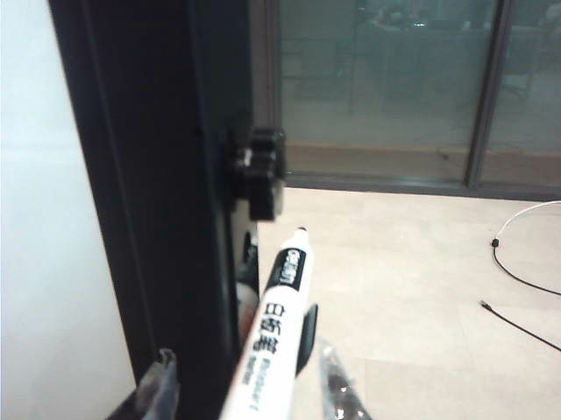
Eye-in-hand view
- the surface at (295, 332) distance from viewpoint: 5 inches.
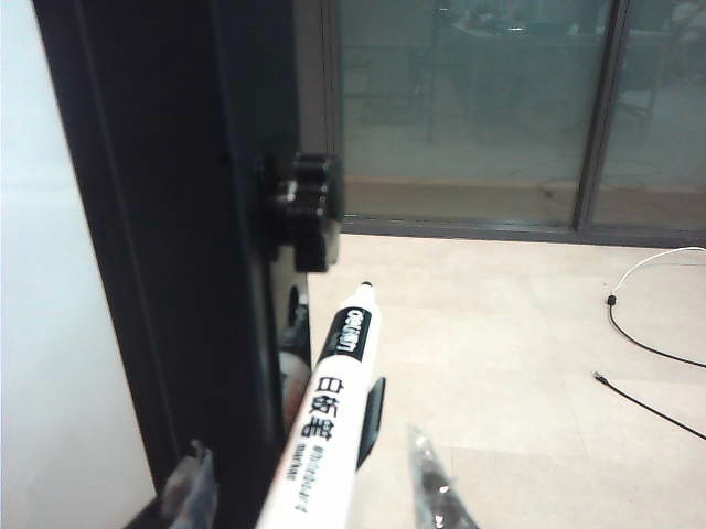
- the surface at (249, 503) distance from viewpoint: 4 inches.
